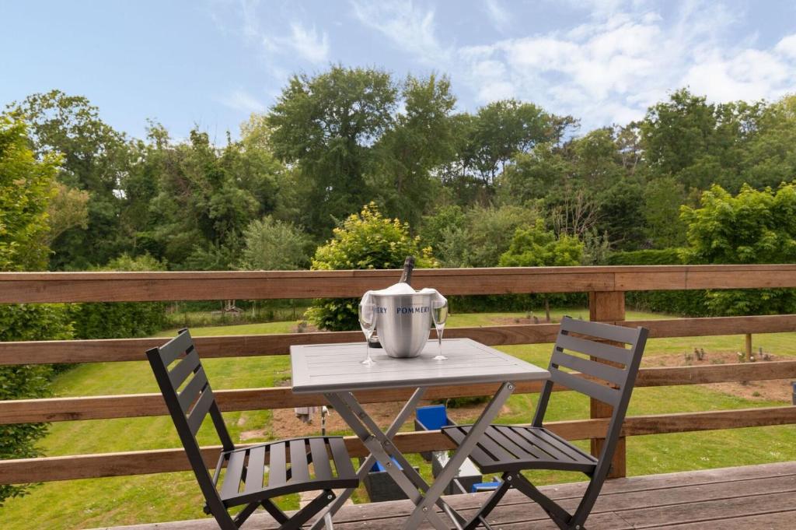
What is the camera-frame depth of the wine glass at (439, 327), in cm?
169.9
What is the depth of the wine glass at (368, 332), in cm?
169.4
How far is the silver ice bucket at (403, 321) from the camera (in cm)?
165.1
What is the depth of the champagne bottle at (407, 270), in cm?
184.7
